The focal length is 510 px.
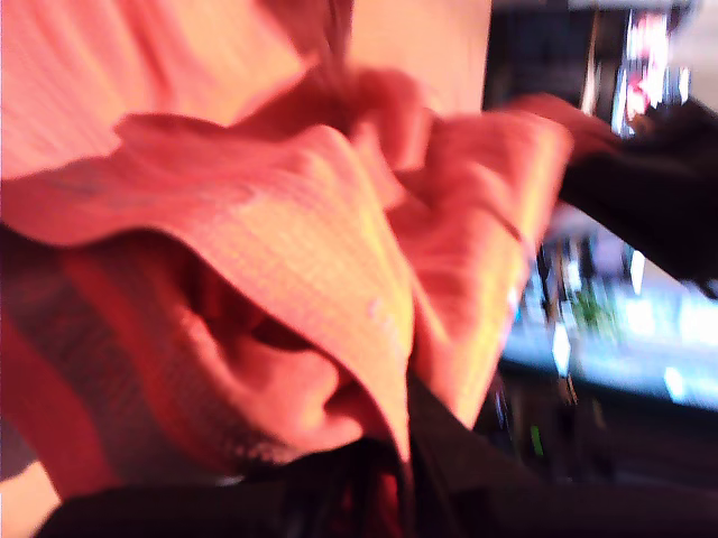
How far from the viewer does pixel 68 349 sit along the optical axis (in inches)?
4.17

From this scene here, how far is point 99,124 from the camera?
159mm

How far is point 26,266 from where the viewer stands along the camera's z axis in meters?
0.107

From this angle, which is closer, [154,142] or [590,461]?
[154,142]

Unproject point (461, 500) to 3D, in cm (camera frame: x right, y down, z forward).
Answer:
(1.2, 3.0, 6.8)

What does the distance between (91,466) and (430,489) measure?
7.1cm

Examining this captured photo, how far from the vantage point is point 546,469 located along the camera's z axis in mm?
493

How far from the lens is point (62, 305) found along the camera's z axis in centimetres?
10.7

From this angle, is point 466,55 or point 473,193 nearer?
point 473,193

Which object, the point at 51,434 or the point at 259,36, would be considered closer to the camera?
the point at 51,434

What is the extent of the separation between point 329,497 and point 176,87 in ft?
0.545

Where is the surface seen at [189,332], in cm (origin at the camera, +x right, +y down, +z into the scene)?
(-3.5, 1.0, 9.6)

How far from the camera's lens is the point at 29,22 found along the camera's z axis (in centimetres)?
13.5

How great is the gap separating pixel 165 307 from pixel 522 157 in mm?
165

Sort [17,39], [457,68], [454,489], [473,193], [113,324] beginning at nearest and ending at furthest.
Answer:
[454,489]
[113,324]
[17,39]
[473,193]
[457,68]

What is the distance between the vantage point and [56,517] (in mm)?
55

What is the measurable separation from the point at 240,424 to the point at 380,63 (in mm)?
289

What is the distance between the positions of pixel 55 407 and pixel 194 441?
36 millimetres

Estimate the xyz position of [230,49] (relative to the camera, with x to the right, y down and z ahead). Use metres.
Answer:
(-0.057, -0.093, 0.206)

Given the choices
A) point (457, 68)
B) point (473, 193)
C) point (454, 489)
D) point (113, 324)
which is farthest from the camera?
point (457, 68)

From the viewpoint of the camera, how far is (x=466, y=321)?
157mm

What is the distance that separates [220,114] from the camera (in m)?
0.210

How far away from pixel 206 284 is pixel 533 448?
1.592ft
